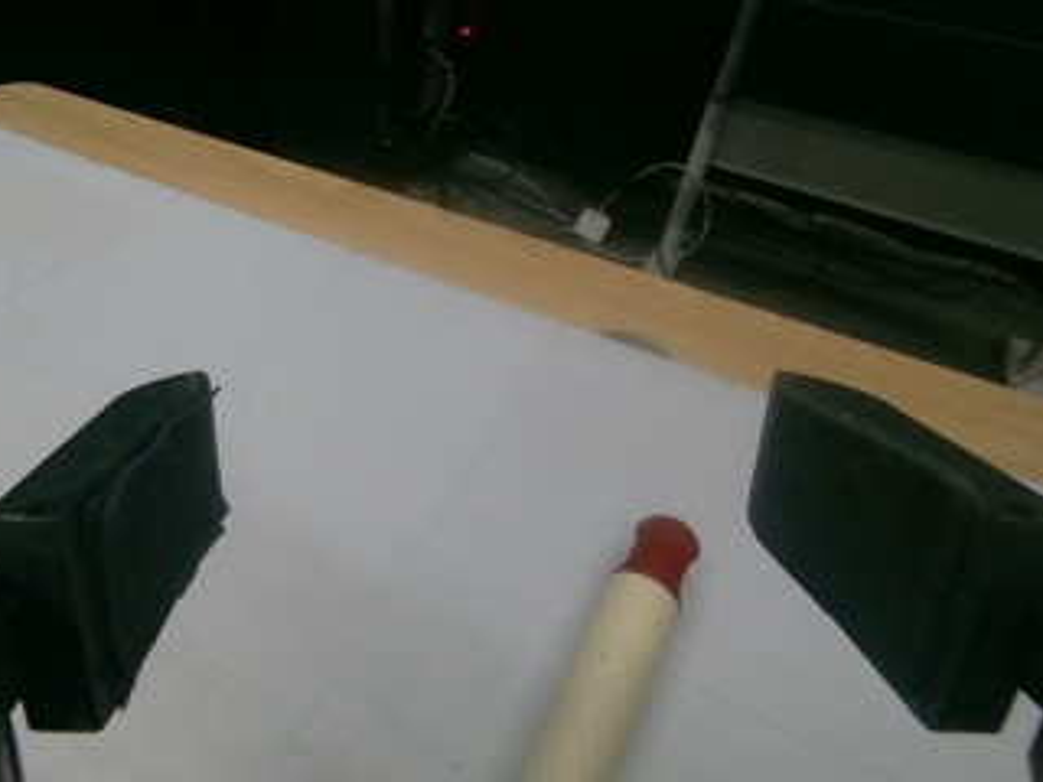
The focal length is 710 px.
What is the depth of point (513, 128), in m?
1.874
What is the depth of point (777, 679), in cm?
21.9
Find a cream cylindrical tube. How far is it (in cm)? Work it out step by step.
Position in the image: (604, 685)
Opposite edges: (581, 642), (651, 670)
Apparent size = √((651 − 581)² + (670 − 642)²) = 75 px
Real size ≈ 2.0 cm
Distance from the camera = focal length × real size ÷ apparent size = 710 × 2.0 ÷ 75 = 18.9 cm
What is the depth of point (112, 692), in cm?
6.9
